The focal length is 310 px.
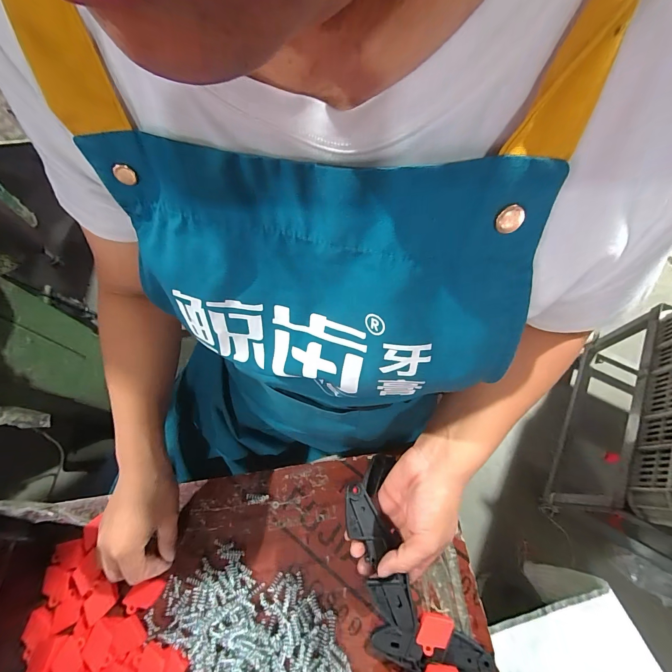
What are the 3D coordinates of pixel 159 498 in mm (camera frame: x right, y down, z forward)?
(-187, 171, 329)

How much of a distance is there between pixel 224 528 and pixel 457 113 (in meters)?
0.469

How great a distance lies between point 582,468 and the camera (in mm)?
923

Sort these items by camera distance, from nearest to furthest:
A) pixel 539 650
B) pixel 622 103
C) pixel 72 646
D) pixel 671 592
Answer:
1. pixel 622 103
2. pixel 72 646
3. pixel 539 650
4. pixel 671 592

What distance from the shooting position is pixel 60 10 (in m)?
0.146

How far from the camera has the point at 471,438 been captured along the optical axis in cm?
28.5

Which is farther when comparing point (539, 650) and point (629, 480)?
point (629, 480)

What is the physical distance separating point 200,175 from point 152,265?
80 millimetres

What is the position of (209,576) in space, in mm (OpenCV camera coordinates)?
(-151, 288, 372)

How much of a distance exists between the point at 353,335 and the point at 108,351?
1.004 ft

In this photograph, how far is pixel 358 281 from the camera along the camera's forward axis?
0.174m

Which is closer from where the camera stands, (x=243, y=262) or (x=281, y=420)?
(x=243, y=262)

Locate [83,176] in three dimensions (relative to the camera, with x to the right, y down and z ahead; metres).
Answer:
(-0.175, -0.111, 0.216)

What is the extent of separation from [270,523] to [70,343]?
0.753 metres

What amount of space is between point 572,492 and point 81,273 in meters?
2.054

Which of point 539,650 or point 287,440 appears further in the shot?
point 539,650

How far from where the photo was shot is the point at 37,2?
14.4 centimetres

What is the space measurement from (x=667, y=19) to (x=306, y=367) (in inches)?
8.32

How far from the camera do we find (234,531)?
1.289 feet

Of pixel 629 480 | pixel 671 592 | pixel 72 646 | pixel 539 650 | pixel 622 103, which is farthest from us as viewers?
pixel 671 592

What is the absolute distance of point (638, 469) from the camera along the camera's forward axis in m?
0.713

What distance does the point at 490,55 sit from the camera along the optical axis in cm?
11.3

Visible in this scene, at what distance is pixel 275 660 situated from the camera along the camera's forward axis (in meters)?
0.334
